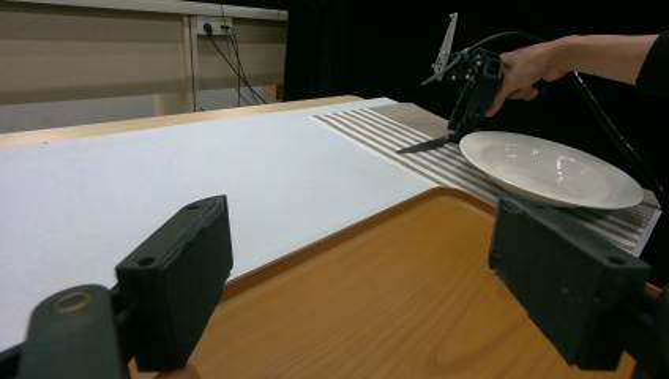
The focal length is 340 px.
What's the depth of the knife located at (426, 146) in this frame? In mm, please. Roughly is fine. Format: JSON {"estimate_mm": 533}
Give the 3D distance separating the plate located at (554, 166) and the spot at pixel (611, 56). In mm, please. Roughly is fine. Format: JSON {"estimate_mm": 149}
When you look at this picture and think about how far things are from the camera, which would you say is nearer, the plate located at (554, 166) or the tray located at (379, 302)? Format: JSON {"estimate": "tray"}
Who's closer to the camera, the spot at pixel (253, 346) or the spot at pixel (611, 56)? Format: JSON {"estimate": "spot at pixel (253, 346)"}
How far off is the spot at pixel (68, 46) from whoever took this picture? In mm, please. Roughly is fine. Format: JSON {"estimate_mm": 1209}
Is the spot at pixel (650, 225) located more distant from the camera compared to the spot at pixel (545, 352)? Format: JSON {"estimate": true}
In this picture, how far from the camera is the spot at pixel (276, 45)? In mm, please. Roughly is fine. Format: JSON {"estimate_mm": 1654}
